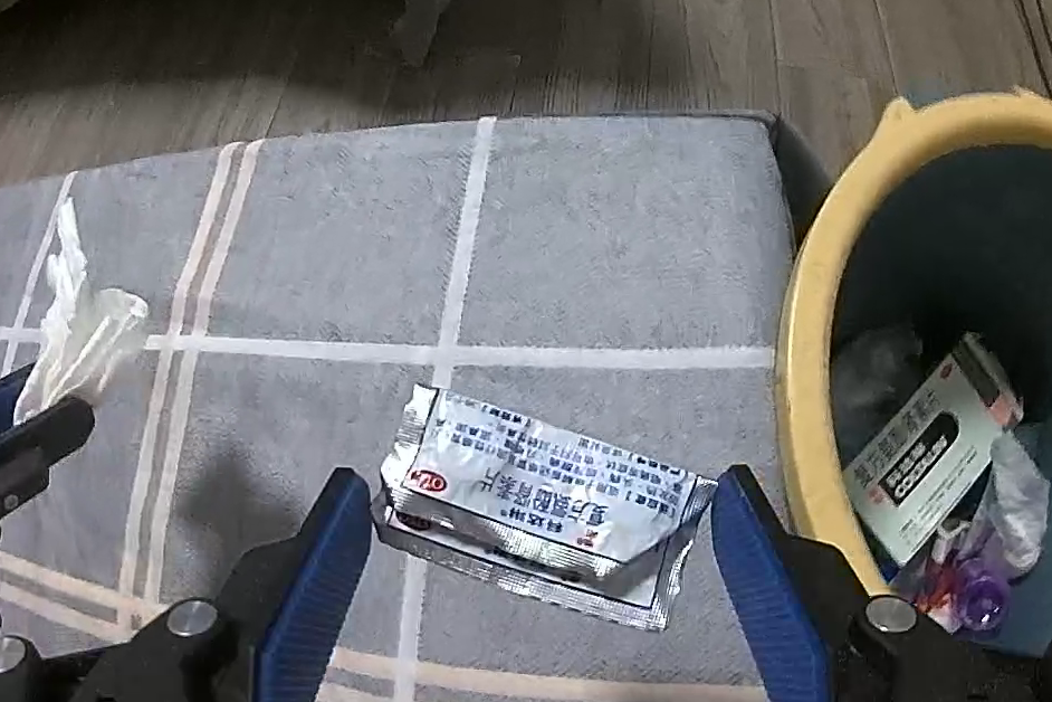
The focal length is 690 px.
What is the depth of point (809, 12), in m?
0.607
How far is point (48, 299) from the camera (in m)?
0.295
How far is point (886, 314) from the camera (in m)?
0.372
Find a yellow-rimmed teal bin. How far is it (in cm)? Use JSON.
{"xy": [1042, 388], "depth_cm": 34.2}
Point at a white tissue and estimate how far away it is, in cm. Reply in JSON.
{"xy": [88, 329], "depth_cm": 17.3}
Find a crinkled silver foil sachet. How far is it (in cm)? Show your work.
Location: (544, 496)
Opposite edges: (384, 459), (687, 560)
Span in the image = sqrt((687 - 384)**2 + (560 - 459)**2) = 319 px
Physical span ~ 5.7 cm
Depth = focal length * physical span / span in the image = 690 * 5.7 / 319 = 12.3 cm
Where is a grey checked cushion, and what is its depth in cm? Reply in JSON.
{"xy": [348, 255], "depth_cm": 28.0}
